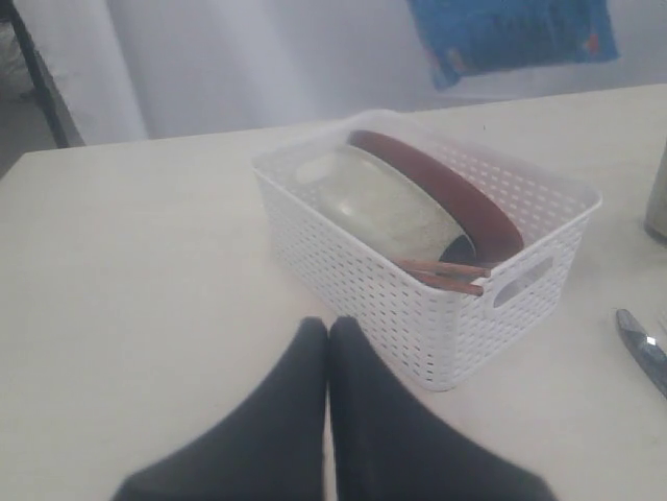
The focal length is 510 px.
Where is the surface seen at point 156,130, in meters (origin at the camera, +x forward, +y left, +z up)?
(0.916, 0.310, 0.171)

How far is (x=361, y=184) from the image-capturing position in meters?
0.394

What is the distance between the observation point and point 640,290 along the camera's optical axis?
1.237 ft

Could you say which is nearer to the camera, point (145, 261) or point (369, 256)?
point (369, 256)

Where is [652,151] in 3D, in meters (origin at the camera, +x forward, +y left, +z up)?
(0.548, -0.340, 0.080)

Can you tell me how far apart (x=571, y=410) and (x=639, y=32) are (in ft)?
2.907

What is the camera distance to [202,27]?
837 mm

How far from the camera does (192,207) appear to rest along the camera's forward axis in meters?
0.527

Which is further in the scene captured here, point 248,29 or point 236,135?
point 248,29

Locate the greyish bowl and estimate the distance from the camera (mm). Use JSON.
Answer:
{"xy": [386, 204], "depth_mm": 377}

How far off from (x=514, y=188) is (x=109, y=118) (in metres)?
0.734

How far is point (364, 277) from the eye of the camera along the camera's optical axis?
1.063ft

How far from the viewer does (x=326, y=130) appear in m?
0.442

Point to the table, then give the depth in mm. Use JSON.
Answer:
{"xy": [157, 262], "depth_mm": 452}

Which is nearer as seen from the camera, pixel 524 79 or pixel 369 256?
pixel 369 256

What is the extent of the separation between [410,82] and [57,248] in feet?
2.217

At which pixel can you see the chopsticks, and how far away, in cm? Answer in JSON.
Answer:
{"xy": [443, 273], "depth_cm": 28.1}

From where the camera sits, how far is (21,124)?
39.14 inches

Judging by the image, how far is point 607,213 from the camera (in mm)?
460

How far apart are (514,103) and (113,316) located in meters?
0.552

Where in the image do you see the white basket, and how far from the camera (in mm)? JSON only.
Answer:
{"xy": [417, 334], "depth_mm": 301}
